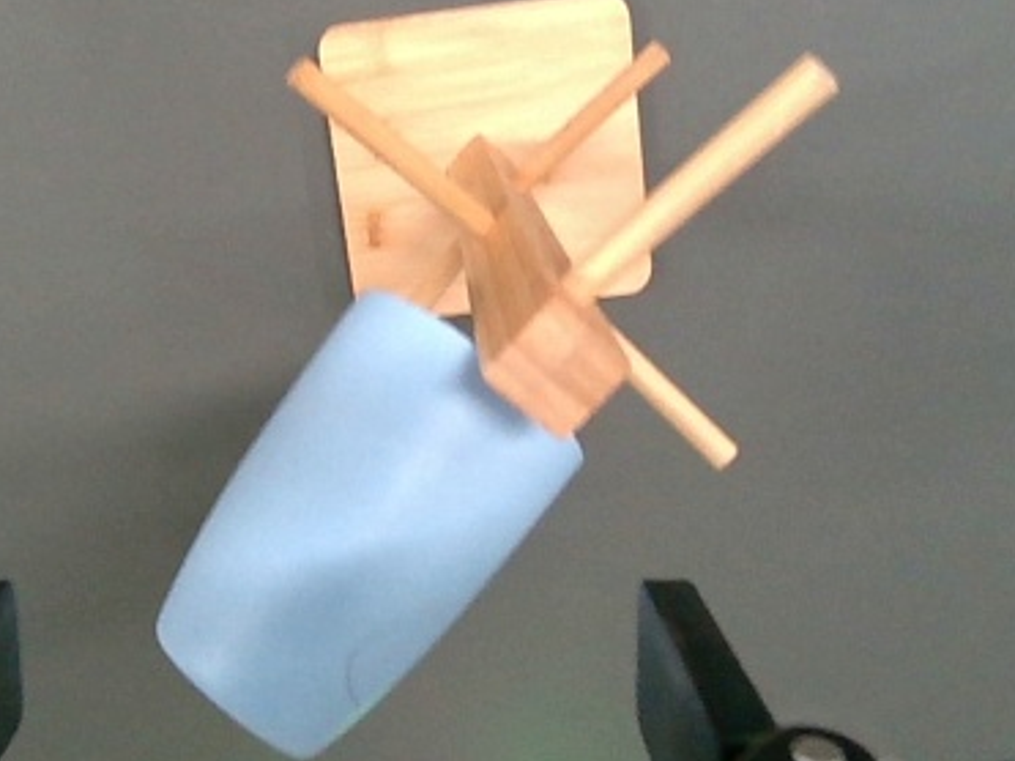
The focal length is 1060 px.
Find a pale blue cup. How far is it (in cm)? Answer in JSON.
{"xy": [389, 485], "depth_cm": 25.3}
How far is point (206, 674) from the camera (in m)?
0.26
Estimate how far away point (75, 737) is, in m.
0.65
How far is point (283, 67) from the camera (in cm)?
55.7
